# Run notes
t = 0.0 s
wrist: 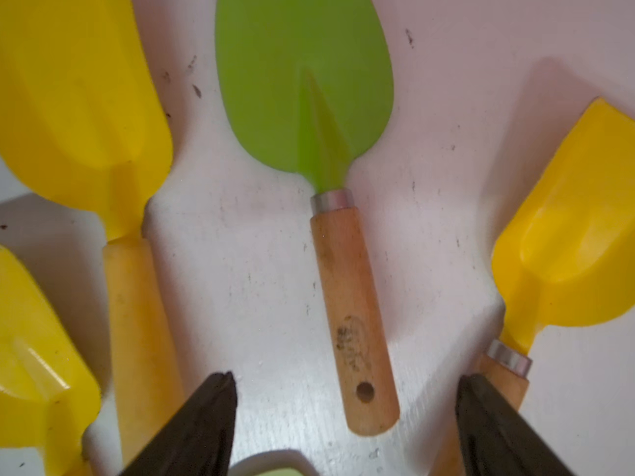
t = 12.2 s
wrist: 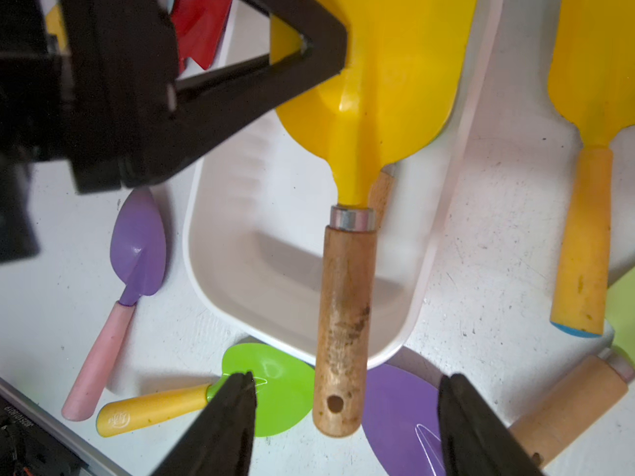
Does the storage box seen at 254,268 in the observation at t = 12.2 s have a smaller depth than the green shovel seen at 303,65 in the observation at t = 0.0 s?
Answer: no
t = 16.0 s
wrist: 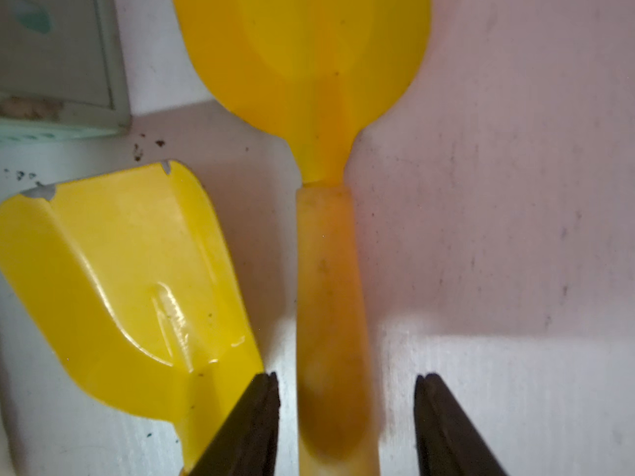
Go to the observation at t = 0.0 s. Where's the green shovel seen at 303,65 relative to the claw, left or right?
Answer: left
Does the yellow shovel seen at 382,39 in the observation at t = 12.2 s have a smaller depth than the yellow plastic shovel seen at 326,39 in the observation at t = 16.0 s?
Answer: no
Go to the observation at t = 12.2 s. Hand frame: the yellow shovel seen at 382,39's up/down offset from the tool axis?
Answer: 85 millimetres up
